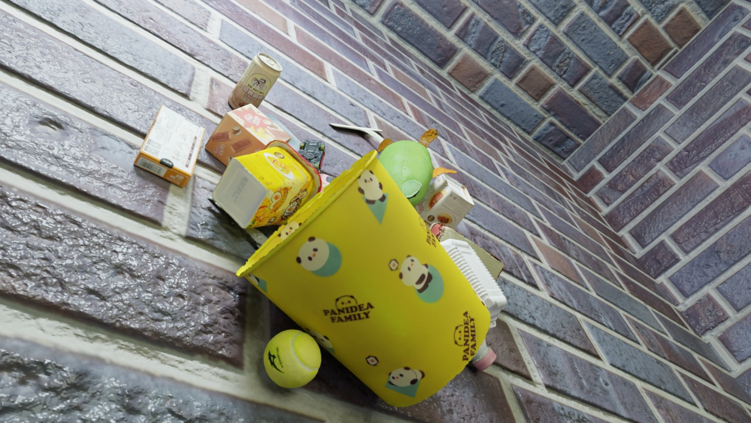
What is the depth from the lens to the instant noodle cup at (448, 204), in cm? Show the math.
Edges: (461, 183), (429, 228)
Real size across the view ≈ 12.3 cm
Apparent size = sqrt((461 - 429)^2 + (228 - 183)^2) = 55 px
Focal length ≈ 540 px
Depth = focal length * real size / apparent size = 540 * 12.3 / 55 = 120.8 cm
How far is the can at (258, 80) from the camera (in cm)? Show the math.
Edges: (268, 55), (233, 109)
Real size across the view ≈ 12.6 cm
Apparent size = sqrt((268 - 233)^2 + (109 - 55)^2) = 64 px
Depth = focal length * real size / apparent size = 540 * 12.6 / 64 = 106.3 cm
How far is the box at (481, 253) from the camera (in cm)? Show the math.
Edges: (433, 224), (501, 272)
Real size across the view ≈ 16.9 cm
Apparent size = sqrt((501 - 433)^2 + (272 - 224)^2) = 83 px
Depth = focal length * real size / apparent size = 540 * 16.9 / 83 = 110.0 cm
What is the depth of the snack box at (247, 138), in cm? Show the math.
Edges: (205, 149), (275, 123)
Real size across the view ≈ 12.6 cm
Apparent size = sqrt((275 - 205)^2 + (149 - 123)^2) = 75 px
Depth = focal length * real size / apparent size = 540 * 12.6 / 75 = 90.7 cm
